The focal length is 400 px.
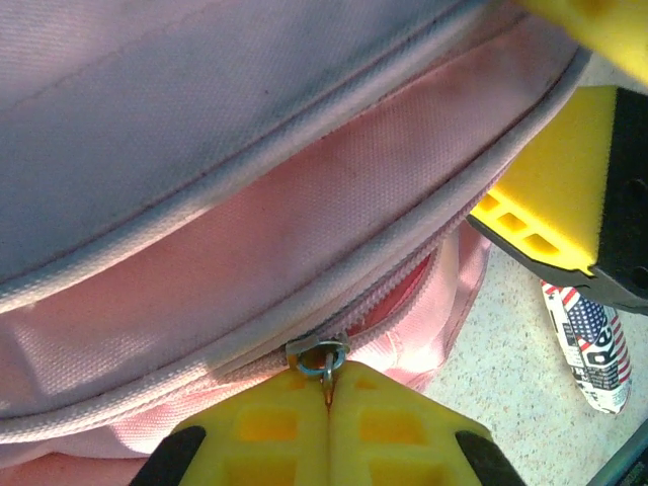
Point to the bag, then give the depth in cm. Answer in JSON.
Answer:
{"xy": [253, 223], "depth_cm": 7.7}

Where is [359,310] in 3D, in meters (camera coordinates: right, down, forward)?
(0.007, 0.014, 0.081)

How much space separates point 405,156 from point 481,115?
0.062ft

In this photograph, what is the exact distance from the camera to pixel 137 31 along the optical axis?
7.6 cm

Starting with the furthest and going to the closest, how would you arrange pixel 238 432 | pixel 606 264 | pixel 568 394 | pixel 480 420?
pixel 568 394 > pixel 480 420 > pixel 606 264 > pixel 238 432

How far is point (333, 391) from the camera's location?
7.6 cm

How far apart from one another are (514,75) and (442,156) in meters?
0.03

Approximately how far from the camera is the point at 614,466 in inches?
14.41

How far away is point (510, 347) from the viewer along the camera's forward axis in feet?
1.00

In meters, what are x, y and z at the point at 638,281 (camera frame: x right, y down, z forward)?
(0.087, 0.011, 0.108)

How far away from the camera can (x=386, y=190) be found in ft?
0.25

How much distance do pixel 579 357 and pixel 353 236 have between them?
33.0cm

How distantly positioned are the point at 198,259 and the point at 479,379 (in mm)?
269

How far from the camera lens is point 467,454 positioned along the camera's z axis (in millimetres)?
56

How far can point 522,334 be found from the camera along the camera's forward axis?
31.4cm

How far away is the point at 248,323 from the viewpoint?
0.242 ft

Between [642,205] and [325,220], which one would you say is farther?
[642,205]

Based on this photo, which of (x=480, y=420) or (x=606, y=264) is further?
(x=480, y=420)
